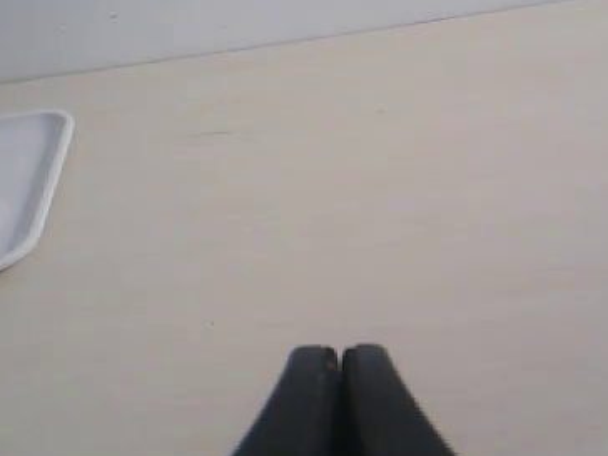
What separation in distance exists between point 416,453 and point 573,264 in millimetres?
354

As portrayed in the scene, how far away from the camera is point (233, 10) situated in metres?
0.672

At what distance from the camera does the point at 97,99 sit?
63.6 cm

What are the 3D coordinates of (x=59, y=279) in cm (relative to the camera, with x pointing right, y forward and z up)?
(-13.3, 45.8, -2.8)

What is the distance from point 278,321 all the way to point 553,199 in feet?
0.574

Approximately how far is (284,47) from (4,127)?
22.7 centimetres

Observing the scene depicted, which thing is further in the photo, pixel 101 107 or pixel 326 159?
pixel 101 107

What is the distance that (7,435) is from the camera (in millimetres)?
374

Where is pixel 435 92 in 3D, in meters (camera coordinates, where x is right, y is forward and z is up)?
(0.094, 0.582, 0.097)

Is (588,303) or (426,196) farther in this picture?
(426,196)

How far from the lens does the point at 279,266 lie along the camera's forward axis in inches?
17.52

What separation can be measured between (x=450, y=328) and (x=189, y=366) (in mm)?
124

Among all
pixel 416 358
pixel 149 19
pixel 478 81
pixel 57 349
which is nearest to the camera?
pixel 416 358

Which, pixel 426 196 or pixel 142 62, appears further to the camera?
pixel 142 62

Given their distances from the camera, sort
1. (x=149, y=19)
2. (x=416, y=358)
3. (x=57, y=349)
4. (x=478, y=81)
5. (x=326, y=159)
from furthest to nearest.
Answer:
1. (x=149, y=19)
2. (x=478, y=81)
3. (x=326, y=159)
4. (x=57, y=349)
5. (x=416, y=358)

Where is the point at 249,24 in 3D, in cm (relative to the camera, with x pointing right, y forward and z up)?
(-4.5, 68.1, 17.0)

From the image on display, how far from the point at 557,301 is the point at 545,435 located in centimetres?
8.1

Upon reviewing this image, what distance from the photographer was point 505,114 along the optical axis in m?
0.546

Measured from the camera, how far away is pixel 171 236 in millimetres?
479

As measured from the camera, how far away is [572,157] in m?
0.495

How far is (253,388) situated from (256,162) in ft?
0.635

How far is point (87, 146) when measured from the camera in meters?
0.578

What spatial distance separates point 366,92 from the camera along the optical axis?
0.594m
